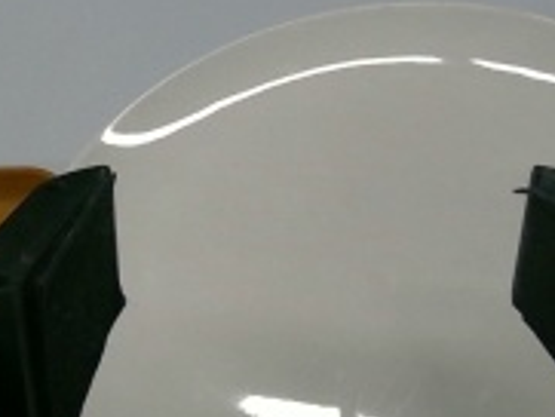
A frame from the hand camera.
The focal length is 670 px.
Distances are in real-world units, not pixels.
| pixel (403, 305) / pixel (26, 50) distance | 26.1 centimetres |
| distance from camera to pixel (170, 65) | 30.1 centimetres |
| plate (x, y) | (409, 265) |
